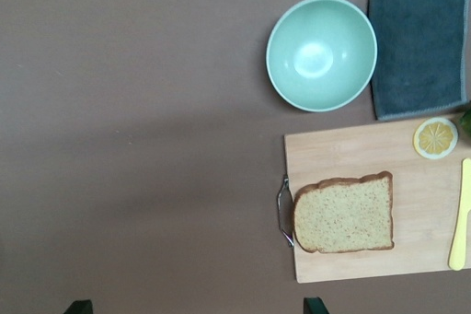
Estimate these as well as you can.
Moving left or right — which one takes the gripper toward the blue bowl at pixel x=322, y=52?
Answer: right
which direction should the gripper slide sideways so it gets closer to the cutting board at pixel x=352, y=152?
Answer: right
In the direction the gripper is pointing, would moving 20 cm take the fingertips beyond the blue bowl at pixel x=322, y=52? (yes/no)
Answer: no
